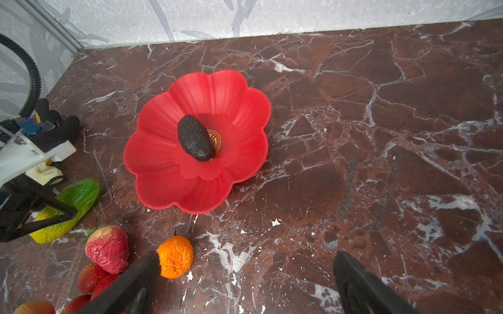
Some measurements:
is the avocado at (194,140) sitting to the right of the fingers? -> No
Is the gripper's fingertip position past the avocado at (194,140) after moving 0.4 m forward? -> Yes
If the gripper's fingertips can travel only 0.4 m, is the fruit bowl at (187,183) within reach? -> Yes
